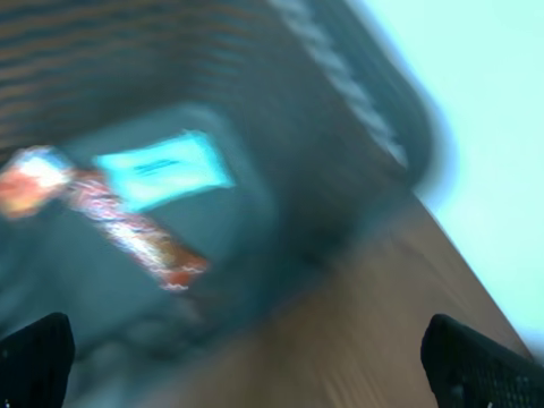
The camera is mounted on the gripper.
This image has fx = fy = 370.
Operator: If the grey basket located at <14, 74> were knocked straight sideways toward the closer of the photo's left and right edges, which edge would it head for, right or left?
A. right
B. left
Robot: B
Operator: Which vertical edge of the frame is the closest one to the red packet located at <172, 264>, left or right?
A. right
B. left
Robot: B
